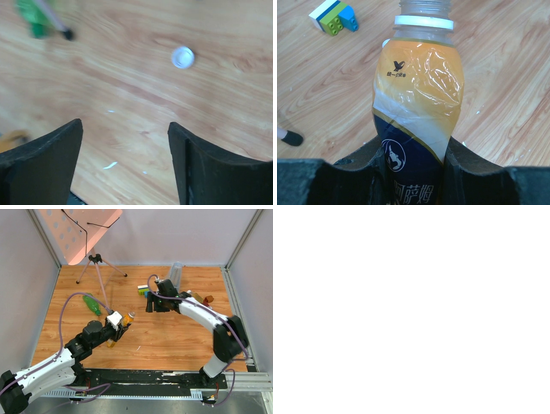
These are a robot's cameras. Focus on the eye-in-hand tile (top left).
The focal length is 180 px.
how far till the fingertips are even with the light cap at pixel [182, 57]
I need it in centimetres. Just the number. 14.3
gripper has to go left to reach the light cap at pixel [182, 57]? no
